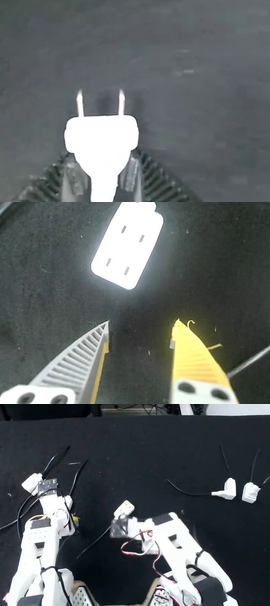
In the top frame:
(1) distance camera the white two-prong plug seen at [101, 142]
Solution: 11 centimetres
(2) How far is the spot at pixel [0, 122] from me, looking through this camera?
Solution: 12 centimetres
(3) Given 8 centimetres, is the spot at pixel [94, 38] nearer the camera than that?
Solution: no
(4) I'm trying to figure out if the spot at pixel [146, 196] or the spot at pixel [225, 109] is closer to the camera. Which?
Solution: the spot at pixel [146, 196]
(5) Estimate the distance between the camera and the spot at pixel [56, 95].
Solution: 11 centimetres
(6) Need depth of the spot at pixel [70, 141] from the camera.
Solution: 11 centimetres
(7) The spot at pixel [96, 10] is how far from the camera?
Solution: 10 centimetres
